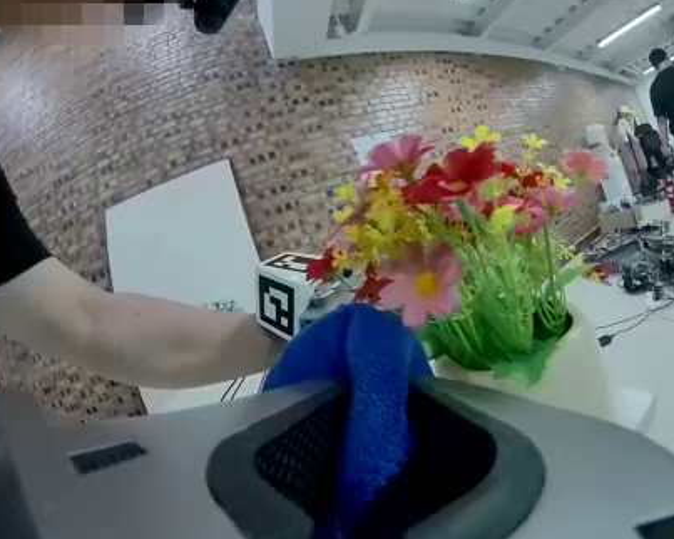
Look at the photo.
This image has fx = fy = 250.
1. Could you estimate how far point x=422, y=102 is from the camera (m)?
1.78
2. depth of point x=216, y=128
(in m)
1.53
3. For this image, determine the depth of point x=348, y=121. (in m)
1.67
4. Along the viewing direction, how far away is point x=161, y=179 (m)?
1.47
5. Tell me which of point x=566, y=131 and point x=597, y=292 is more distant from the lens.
point x=566, y=131
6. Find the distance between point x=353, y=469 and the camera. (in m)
0.08
